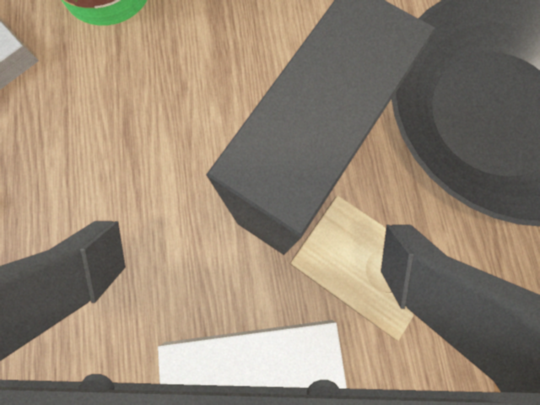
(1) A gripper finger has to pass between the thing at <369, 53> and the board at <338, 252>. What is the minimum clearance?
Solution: 0.5 centimeters
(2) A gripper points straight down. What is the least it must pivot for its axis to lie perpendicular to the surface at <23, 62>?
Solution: 90°
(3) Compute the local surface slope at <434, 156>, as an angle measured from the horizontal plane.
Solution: 34°
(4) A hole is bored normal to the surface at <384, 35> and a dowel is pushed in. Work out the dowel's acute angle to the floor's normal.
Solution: 0°
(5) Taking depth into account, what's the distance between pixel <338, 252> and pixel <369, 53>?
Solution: 10.7 centimeters
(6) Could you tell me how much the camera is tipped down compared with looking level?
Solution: 78°
